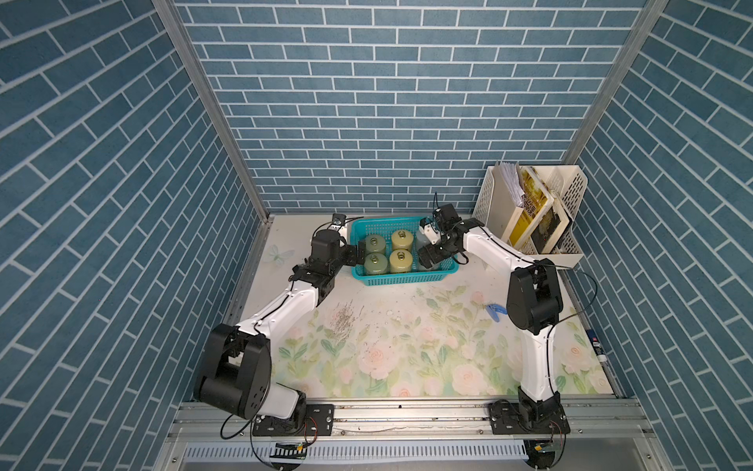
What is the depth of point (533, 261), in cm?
58.6
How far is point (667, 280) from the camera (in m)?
0.70
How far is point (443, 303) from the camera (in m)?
0.98
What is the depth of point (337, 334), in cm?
90.3
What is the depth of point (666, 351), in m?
0.70
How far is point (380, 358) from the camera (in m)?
0.86
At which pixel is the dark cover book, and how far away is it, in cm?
(554, 220), 95.4 cm
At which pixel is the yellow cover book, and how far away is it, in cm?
(537, 198), 94.6 cm
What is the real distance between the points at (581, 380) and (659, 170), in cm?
59.7
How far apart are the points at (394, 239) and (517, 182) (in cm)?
44.3
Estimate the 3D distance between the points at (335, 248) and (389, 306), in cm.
37.7
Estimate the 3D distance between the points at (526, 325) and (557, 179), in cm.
66.1
